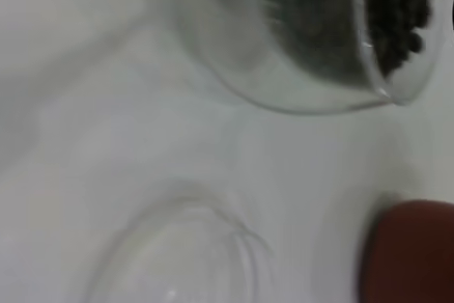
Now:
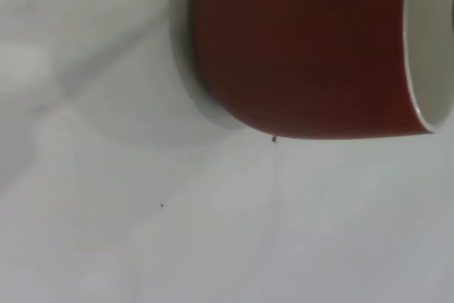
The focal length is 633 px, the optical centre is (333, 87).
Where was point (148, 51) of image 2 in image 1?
[347, 275]
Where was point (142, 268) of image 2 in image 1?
out of view
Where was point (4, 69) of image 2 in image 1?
[300, 271]
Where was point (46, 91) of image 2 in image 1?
[309, 288]
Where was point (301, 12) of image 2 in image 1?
[450, 270]
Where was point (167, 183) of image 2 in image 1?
out of view
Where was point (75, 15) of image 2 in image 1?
[327, 246]
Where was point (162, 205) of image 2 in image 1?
out of view
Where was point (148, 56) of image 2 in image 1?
[347, 278]
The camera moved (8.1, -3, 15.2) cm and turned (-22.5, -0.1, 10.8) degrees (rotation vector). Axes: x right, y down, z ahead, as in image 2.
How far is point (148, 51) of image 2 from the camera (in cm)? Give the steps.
Match in image 1: (347, 275)
Lens distortion: small
Corrected for the turn = (347, 275) rotated by (22.5, 0.1, -10.8) degrees = (358, 17)
Disparity in x = 358 - 148 = 210 px
Pixels from centre = 358 - 333 = 25 px
Depth = (focal length × move right - pixels from centre × move ahead) / disparity = (633 × 8.1 - 25 × 15.2) / 210 = (5127.3 - 380) / 210 = 4747.3 / 210 = 22.6 cm
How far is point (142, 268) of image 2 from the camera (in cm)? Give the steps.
Match in image 1: out of view, so can't triangulate
Depth by eye ≈ 22.9 cm
